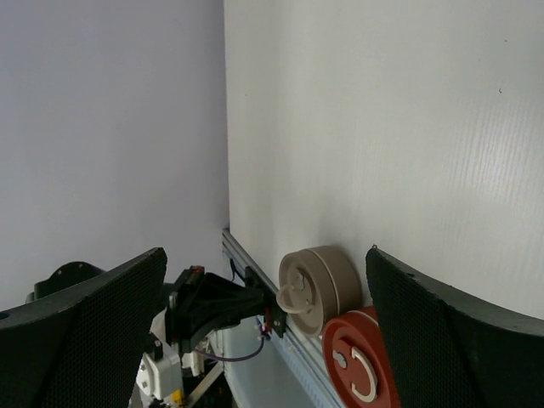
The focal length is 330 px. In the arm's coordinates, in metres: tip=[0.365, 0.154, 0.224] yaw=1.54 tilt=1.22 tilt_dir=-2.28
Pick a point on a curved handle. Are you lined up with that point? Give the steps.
Curved handle: at (295, 310)
Going straight down, the gripper lands at: (527, 207)
Offset right in the picture ≈ -0.229 m
Offset up in the picture ≈ -0.195 m
Picture right, in the arm's axes = (cos(yaw), sin(yaw)) = (cos(1.54), sin(1.54)) = (0.031, 1.000)
Picture up, in the arm's axes = (-sin(yaw), cos(yaw)) = (-1.000, 0.031)
Move = offset right × picture right + offset up × picture up = -0.229 × (0.031, 1.000) + (-0.195) × (-1.000, 0.031) = (0.188, -0.235) m
New position = tip + move = (0.365, 0.154) + (0.188, -0.235) = (0.553, -0.081) m
Distance to move = √(0.188² + (-0.235)²) = 0.301 m
Lined up (within 0.02 m)? 0.301 ≥ 0.02, so no
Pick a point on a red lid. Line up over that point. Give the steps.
Red lid: at (354, 348)
Going straight down, the gripper lands at: (527, 207)
Offset right in the picture ≈ -0.111 m
Offset up in the picture ≈ -0.175 m
Picture right, in the arm's axes = (cos(yaw), sin(yaw)) = (cos(1.54), sin(1.54)) = (0.031, 1.000)
Picture up, in the arm's axes = (-sin(yaw), cos(yaw)) = (-1.000, 0.031)
Move = offset right × picture right + offset up × picture up = -0.111 × (0.031, 1.000) + (-0.175) × (-1.000, 0.031) = (0.172, -0.116) m
New position = tip + move = (0.365, 0.154) + (0.172, -0.116) = (0.537, 0.038) m
Distance to move = √(0.172² + (-0.116)²) = 0.207 m
Lined up already (within 0.02 m)? 0.207 ≥ 0.02, so no
